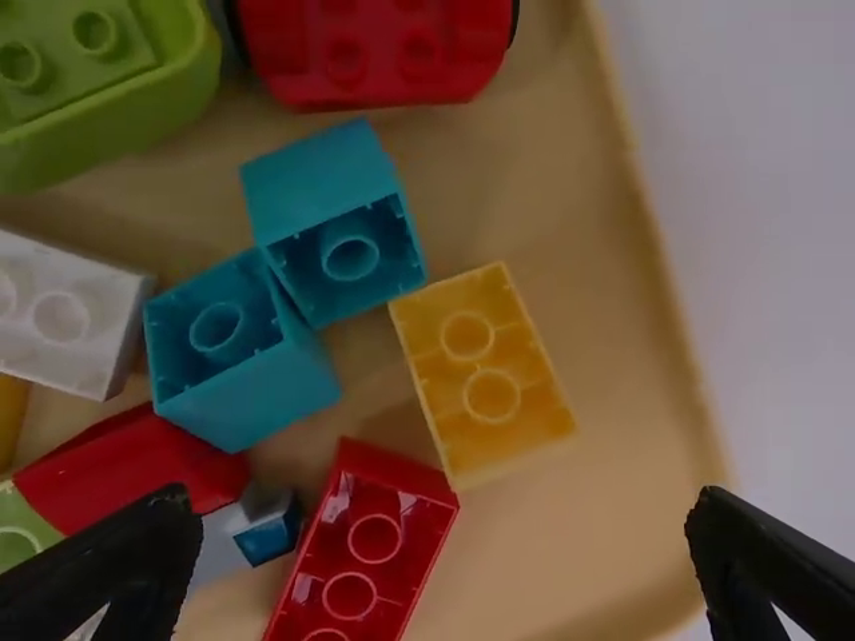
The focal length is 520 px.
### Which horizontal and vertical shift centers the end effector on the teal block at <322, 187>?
left 2.5 cm, then up 5.0 cm

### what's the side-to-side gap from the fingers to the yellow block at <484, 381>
right 1.0 cm

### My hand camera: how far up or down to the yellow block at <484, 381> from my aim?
up 0.6 cm

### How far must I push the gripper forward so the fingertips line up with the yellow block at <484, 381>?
3.6 cm

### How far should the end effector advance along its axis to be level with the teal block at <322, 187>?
4.3 cm

